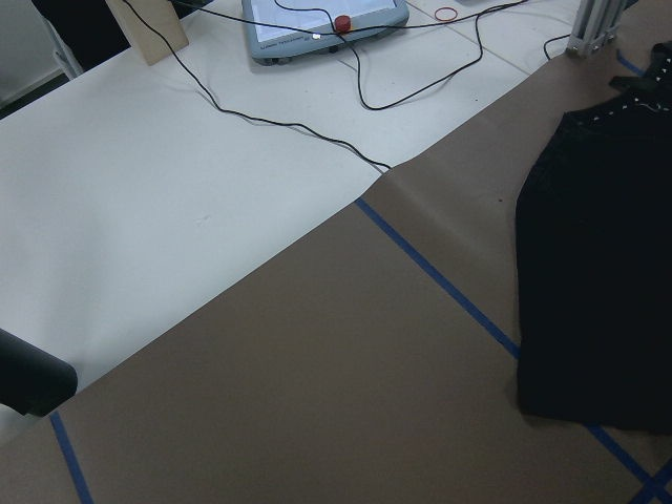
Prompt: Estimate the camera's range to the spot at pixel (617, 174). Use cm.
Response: 55.2 cm

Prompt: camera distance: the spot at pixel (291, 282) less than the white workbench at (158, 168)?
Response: yes

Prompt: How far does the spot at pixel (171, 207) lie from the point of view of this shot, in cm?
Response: 76.0 cm

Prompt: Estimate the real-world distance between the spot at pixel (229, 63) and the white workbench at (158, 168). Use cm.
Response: 26.5 cm

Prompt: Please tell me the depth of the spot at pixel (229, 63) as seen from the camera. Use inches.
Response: 36.4 in

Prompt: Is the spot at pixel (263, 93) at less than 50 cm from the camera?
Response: no

